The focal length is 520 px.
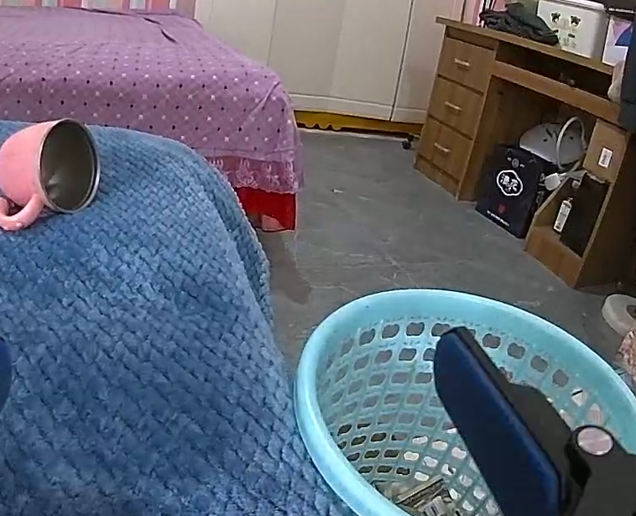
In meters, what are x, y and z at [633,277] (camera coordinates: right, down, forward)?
(1.158, 0.113, 1.638)

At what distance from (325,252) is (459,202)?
88.2 centimetres

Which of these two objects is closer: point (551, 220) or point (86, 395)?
point (86, 395)

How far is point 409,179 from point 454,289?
36.87 inches

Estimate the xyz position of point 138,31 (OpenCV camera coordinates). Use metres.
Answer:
(-0.593, -0.761, 1.545)

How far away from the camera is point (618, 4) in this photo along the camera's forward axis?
1611 mm

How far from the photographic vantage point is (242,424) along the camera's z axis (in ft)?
0.817

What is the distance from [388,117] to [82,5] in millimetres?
1878

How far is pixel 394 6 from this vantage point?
8.397ft

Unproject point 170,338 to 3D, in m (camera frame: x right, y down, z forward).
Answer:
(-0.084, 0.048, 0.291)

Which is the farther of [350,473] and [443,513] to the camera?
[443,513]

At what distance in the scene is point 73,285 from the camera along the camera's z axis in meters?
0.308

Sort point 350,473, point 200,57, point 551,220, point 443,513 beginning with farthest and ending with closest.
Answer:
point 551,220, point 200,57, point 443,513, point 350,473

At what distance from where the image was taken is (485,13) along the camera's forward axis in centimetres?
201.8

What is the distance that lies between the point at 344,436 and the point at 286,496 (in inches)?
8.24

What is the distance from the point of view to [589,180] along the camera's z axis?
1586 mm

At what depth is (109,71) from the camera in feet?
3.259

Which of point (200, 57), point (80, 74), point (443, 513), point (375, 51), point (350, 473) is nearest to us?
point (350, 473)

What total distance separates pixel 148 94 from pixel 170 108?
0.191ft

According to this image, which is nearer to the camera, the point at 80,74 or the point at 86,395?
the point at 86,395

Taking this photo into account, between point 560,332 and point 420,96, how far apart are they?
2726mm

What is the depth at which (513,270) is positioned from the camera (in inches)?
65.73

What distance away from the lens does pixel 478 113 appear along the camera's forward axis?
203.8 centimetres
